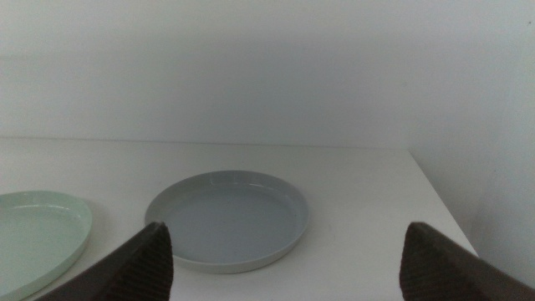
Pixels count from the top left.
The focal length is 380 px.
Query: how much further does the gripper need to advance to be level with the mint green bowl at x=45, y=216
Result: About 0.284 m, forward only.
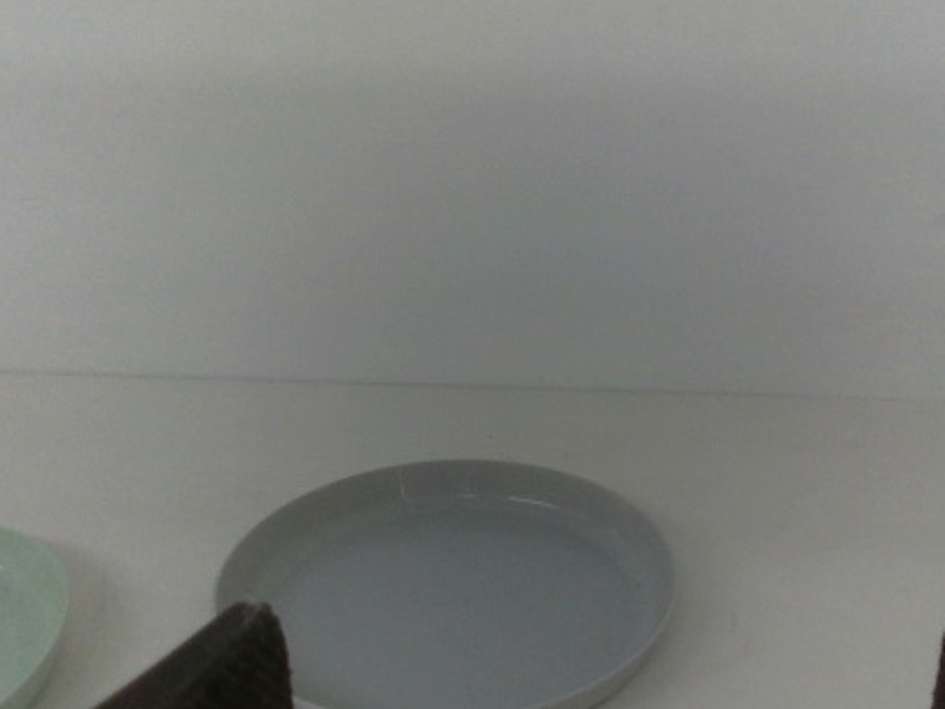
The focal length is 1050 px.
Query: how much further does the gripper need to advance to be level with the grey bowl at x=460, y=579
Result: About 0.306 m, forward only.
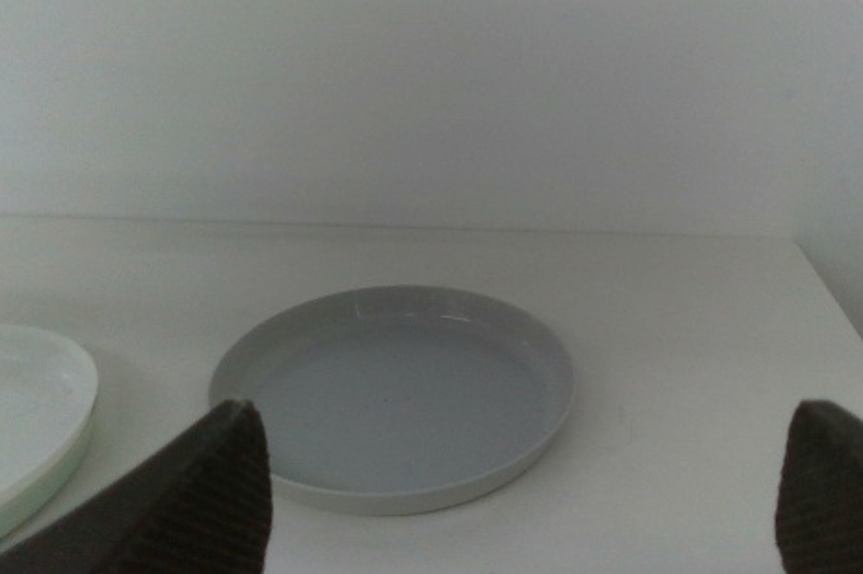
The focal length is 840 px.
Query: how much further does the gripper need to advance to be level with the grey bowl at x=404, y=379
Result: About 0.307 m, forward only.
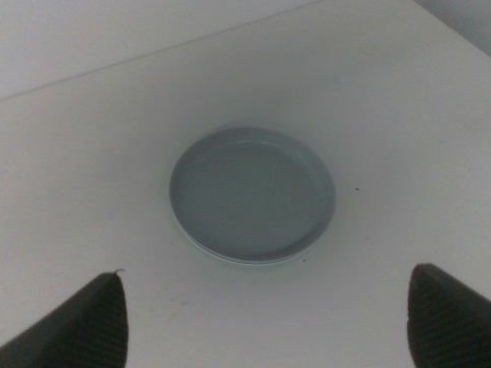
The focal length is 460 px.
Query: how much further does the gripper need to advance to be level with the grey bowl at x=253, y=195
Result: About 0.393 m, forward only.
